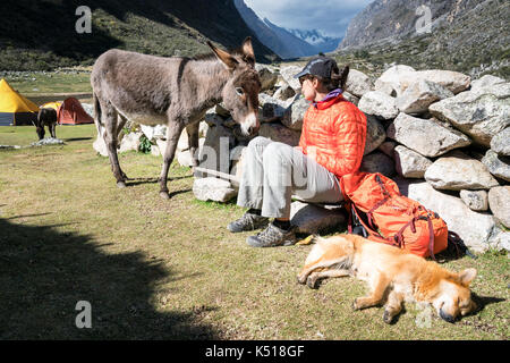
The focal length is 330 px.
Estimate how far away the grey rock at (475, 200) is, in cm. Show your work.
Edge pixels: (460, 198), (487, 198)
Physical size: about 36.6 cm
Size in the image = 487 - 460 = 27 px
Distance = focal length * physical size / size in the image = 330 * 36.6 / 27 = 447.3 cm
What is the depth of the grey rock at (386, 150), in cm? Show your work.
Edge pixels: (378, 147), (394, 157)
Physical size: about 29.4 cm
Size in the image = sqrt((394 - 378)^2 + (157 - 147)^2) = 19 px
Distance = focal length * physical size / size in the image = 330 * 29.4 / 19 = 510.6 cm
